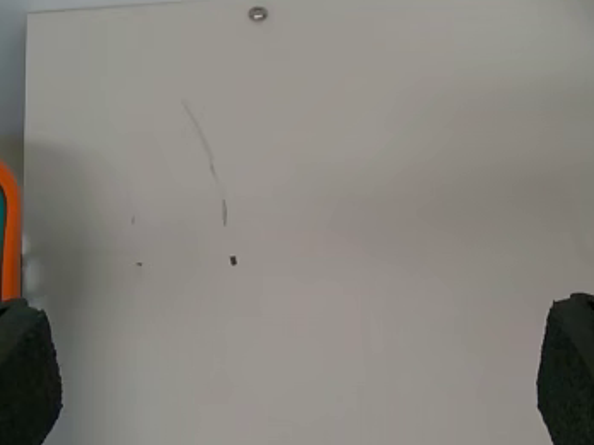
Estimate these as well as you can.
Does the camera see the point at 494,127 at a greater distance than the point at 4,203? Yes.
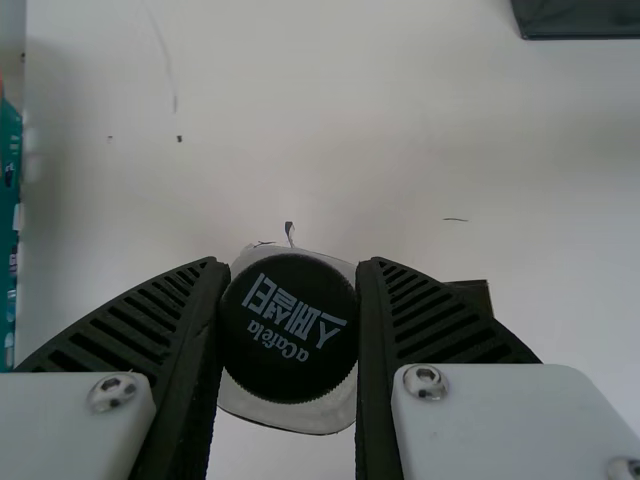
Does the camera see the point at 631,291 at a greater distance than the point at 55,262? Yes.
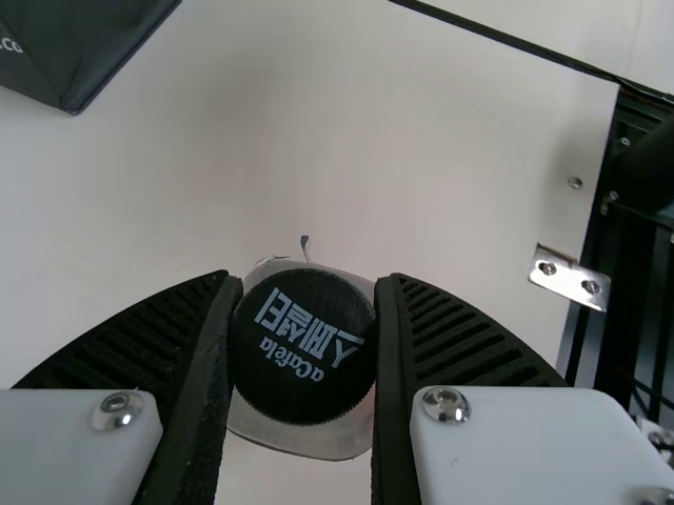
Does the camera see the point at 585,405 at a greater distance than the point at 578,63? No.
